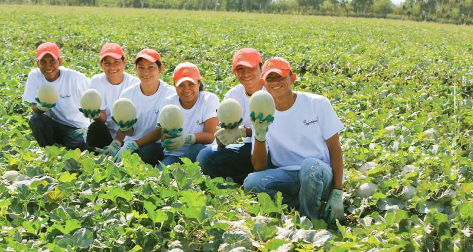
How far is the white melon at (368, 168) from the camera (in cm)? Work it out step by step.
Edges: (359, 170), (375, 162)
True span ≈ 15.5 cm
Span in the image = sqrt((375 - 359)^2 + (170 - 162)^2) = 18 px
Focal length ≈ 460 px
Depth = focal length * true span / span in the image = 460 * 15.5 / 18 = 396.1 cm
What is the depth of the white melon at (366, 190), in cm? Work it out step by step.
Edges: (357, 189), (377, 189)
True span ≈ 15.1 cm
Span in the image = 377 - 357 = 20 px
Depth = focal length * true span / span in the image = 460 * 15.1 / 20 = 347.3 cm
